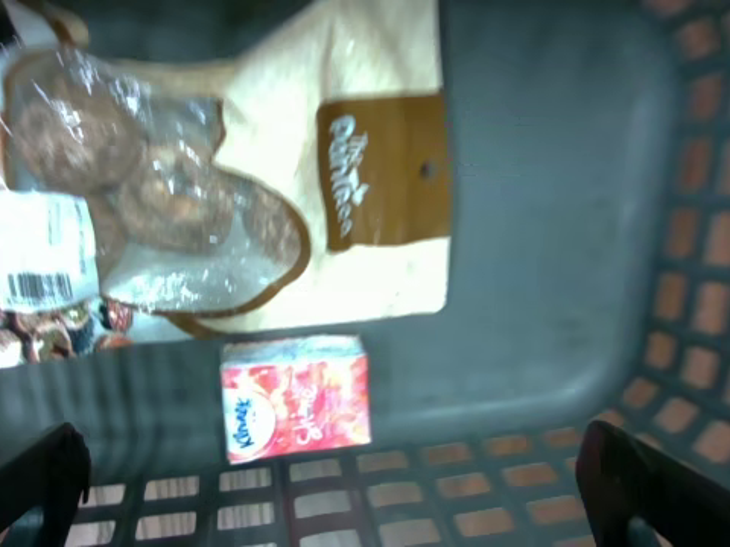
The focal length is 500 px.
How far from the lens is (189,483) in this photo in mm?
238

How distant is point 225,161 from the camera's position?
7.77 inches

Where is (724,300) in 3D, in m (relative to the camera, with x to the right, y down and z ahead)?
(0.178, 0.013, 0.255)

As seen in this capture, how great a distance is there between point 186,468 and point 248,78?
192 mm

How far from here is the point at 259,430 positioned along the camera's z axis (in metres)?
0.231

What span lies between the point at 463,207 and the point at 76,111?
7.23 inches

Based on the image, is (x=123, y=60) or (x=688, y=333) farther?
(x=688, y=333)

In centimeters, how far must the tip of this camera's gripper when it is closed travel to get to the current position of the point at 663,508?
5.5

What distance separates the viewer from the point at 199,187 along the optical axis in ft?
0.664

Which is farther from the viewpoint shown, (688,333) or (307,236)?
(688,333)

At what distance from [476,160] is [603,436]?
0.190 m

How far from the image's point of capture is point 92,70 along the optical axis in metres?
0.193

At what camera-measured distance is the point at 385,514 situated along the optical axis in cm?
22.8

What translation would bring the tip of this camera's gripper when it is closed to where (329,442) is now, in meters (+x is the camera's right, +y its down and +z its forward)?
(-0.011, 0.050, 0.147)

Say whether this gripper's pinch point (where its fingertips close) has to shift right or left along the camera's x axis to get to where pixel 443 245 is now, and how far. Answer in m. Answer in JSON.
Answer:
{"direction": "right", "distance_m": 0.044}

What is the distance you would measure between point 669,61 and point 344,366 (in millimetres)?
227

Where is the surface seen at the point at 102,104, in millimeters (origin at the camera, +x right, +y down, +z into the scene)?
(-105, -68, 191)

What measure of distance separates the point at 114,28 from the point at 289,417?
18.9cm

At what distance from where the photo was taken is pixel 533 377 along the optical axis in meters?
0.294

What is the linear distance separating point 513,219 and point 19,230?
23.2 centimetres

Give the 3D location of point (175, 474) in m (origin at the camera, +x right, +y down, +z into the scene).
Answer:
(-0.096, 0.102, 0.243)

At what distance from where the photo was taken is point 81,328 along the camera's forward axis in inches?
8.01

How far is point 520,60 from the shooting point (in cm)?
24.8

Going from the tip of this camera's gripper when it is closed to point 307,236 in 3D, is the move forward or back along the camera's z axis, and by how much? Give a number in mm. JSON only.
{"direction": "forward", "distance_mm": 126}

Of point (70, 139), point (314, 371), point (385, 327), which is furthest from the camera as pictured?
point (385, 327)

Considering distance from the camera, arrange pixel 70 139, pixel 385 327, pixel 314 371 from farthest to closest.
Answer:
pixel 385 327 > pixel 314 371 > pixel 70 139

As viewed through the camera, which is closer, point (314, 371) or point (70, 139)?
point (70, 139)
